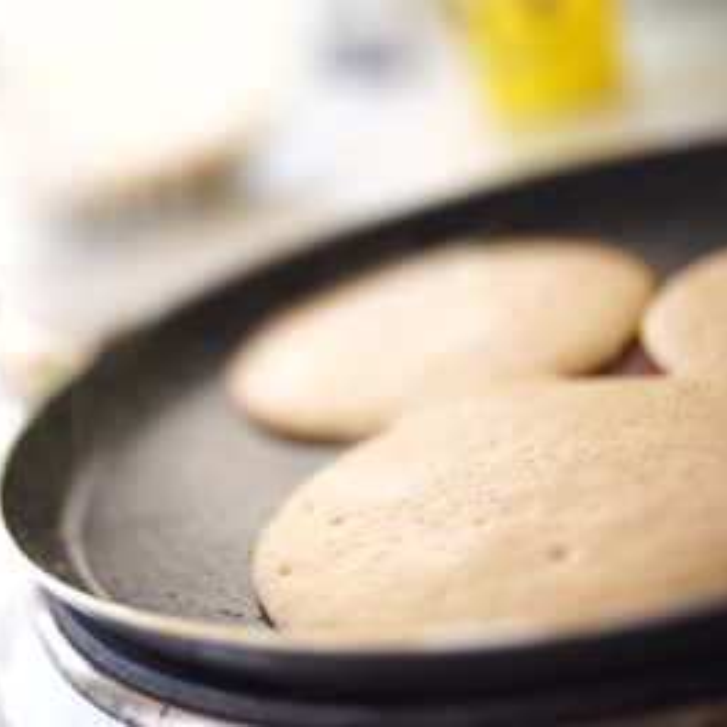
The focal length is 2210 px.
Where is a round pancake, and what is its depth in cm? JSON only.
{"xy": [441, 331], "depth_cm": 50.9}
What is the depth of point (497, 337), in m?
0.50
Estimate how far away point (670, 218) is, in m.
0.54
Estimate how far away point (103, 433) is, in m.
0.52
